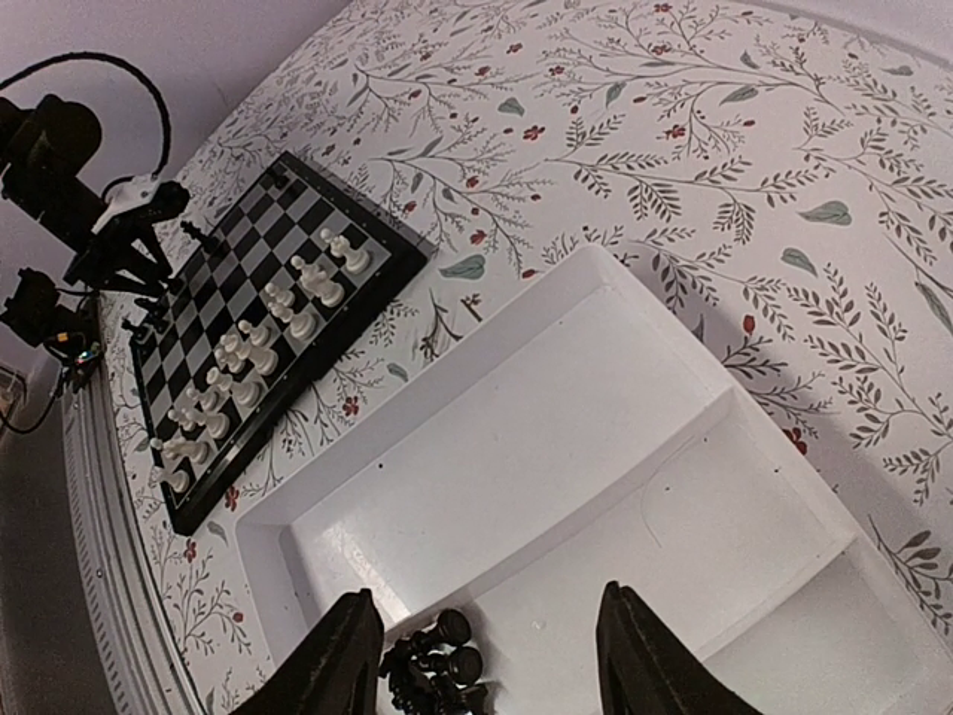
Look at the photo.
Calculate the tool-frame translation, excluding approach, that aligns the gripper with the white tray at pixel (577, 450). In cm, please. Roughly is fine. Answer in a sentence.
To center the white tray at pixel (577, 450) on the tool axis, the gripper moves 5cm right and 6cm down.
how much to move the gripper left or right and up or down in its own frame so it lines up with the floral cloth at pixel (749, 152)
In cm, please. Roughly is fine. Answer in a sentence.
The sideways and vertical offset from the gripper's axis to the floral cloth at pixel (749, 152) is 17cm right and 9cm up.
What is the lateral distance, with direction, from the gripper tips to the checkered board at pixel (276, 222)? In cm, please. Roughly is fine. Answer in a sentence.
The left-right offset of the checkered board at pixel (276, 222) with respect to the end effector is 18cm left.
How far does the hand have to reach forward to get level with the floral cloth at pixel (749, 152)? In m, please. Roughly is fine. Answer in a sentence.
The gripper's remaining advance to be level with the floral cloth at pixel (749, 152) is 0.23m.
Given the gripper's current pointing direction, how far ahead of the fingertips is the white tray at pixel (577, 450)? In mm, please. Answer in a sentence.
The remaining forward travel before the fingers are even with the white tray at pixel (577, 450) is 135mm.
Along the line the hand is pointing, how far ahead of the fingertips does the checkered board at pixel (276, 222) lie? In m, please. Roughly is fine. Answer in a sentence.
To be level with the checkered board at pixel (276, 222), the gripper must still advance 0.38m.
